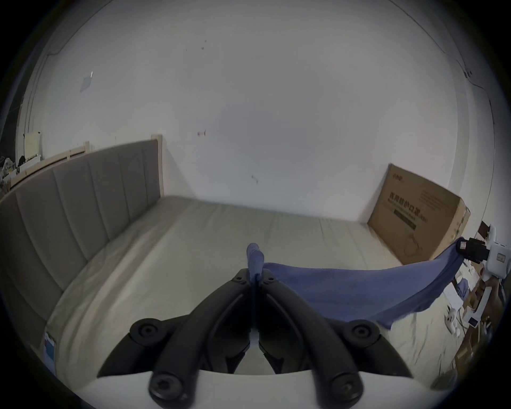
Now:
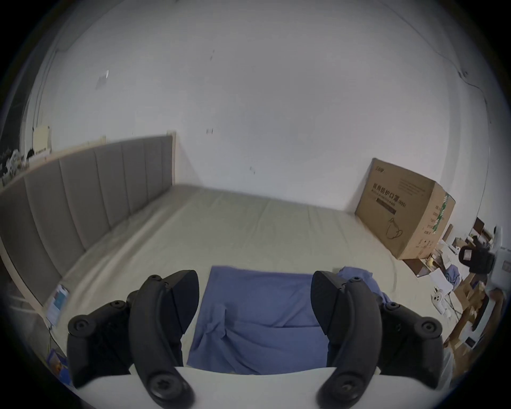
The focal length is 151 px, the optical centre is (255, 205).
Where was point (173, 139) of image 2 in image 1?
[159, 143]
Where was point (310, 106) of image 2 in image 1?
[323, 102]
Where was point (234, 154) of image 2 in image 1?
[232, 160]
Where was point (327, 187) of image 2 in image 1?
[340, 197]
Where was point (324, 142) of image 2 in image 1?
[338, 145]
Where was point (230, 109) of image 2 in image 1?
[226, 105]
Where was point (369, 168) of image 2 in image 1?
[385, 175]
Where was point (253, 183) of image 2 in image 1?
[255, 193]
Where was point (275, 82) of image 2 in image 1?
[280, 73]
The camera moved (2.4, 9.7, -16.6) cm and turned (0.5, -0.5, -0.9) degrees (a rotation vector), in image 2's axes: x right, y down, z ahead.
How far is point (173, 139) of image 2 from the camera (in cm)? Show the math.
In image 1: (159, 143)
Lens distortion: too large to triangulate
Depth by eye ≈ 88.9 cm
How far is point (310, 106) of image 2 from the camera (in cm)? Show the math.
In image 1: (323, 102)
Lens distortion: too large to triangulate
Depth by eye ≈ 82.1 cm
